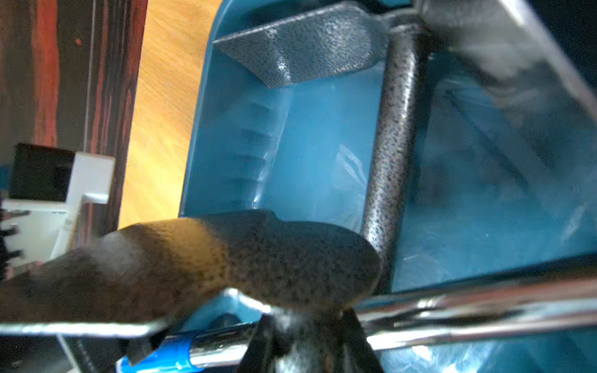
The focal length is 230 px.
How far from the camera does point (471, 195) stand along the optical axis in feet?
0.444

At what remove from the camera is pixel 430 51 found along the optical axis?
115mm

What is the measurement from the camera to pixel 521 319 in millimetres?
83

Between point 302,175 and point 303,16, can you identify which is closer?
point 303,16

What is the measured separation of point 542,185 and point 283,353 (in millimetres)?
147

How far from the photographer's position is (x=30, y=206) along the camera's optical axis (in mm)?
128

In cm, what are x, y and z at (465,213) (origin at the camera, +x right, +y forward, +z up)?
(10.1, 13.8, -1.5)

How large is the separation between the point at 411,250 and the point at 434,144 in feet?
0.220

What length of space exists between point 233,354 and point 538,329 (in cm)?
15.8

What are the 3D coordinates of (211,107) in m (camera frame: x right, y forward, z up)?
(-0.062, 0.163, 0.053)

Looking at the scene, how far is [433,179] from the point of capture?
14.6 cm

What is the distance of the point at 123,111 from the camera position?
0.453 metres

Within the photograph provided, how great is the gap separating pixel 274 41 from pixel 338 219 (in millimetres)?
126

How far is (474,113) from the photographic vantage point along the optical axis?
0.131m

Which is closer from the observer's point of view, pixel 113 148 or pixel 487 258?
pixel 487 258

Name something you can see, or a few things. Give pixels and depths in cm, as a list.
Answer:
- grey speckled blade (305,46): 13.6 cm

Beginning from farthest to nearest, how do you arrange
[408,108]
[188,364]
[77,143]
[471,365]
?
[77,143] > [188,364] > [471,365] > [408,108]

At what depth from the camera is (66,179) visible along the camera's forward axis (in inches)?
5.38
